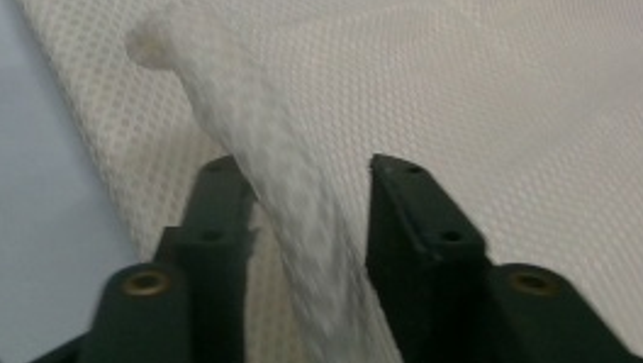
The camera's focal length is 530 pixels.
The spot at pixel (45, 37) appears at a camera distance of 15.7 centimetres.
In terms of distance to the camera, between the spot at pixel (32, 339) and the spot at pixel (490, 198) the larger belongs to the spot at pixel (490, 198).
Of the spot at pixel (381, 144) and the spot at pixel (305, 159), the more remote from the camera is the spot at pixel (381, 144).
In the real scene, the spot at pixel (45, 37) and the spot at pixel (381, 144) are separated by 11.7 centimetres, point to point.
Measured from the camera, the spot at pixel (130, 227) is 14.1 centimetres away.
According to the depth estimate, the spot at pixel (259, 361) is 12.6 centimetres from the camera.
